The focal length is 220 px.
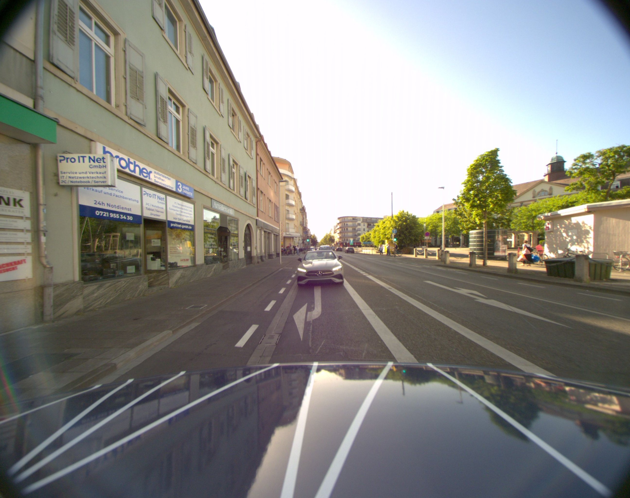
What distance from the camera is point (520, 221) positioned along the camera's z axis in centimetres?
5782

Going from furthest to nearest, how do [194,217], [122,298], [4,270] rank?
1. [194,217]
2. [122,298]
3. [4,270]

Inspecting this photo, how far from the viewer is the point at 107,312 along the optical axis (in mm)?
5350

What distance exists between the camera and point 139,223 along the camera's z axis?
6488 millimetres

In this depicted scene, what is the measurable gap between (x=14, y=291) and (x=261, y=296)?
5.04 meters

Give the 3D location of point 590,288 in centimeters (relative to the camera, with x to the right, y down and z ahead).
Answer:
(928, 124, 750)

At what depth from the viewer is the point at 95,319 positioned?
4862 millimetres

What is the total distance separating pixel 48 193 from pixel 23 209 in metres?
0.54

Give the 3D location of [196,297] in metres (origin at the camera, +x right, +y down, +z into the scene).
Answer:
(-3.77, 1.44, 6.99)

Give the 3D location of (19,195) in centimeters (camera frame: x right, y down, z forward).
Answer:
(-515, -97, 384)

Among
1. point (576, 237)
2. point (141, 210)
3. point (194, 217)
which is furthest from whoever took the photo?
point (576, 237)

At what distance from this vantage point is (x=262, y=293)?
793cm

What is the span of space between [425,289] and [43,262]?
950 cm

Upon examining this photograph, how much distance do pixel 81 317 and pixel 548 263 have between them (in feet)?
52.9

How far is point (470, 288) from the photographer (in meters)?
7.64

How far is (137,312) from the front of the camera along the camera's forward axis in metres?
5.41

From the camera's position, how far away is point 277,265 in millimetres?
18077

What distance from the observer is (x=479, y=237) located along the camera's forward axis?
1984 cm

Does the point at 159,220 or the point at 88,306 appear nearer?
the point at 88,306

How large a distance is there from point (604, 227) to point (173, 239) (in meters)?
25.4

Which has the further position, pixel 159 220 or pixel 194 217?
pixel 194 217

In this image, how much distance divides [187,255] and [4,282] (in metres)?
5.62

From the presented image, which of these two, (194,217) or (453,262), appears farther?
(453,262)
